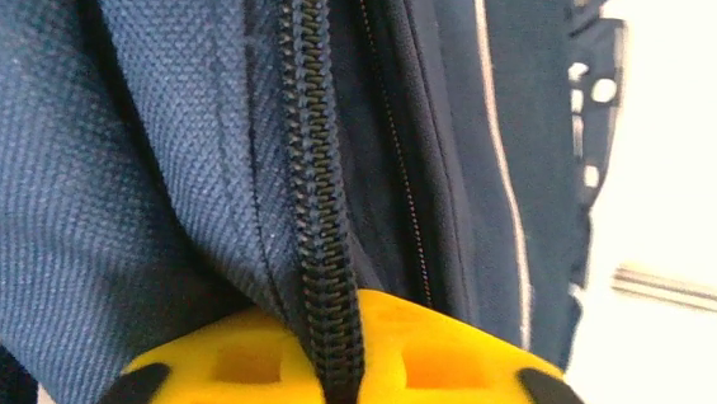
<question>Determine how far the end effector tips are from the zip at 319,198. Report lengths in mm.</question>
<answer>42</answer>
<question>sideways move needed to align with the backpack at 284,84, in mm?</question>
<answer>left 7</answer>
